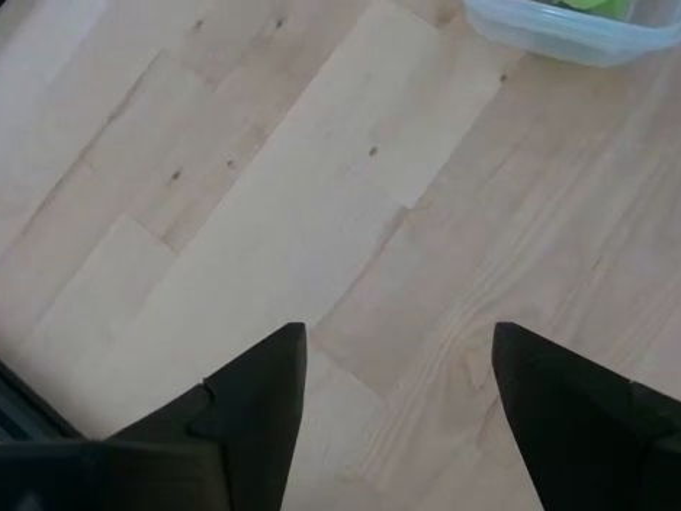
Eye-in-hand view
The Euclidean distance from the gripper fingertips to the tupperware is 192 millimetres.
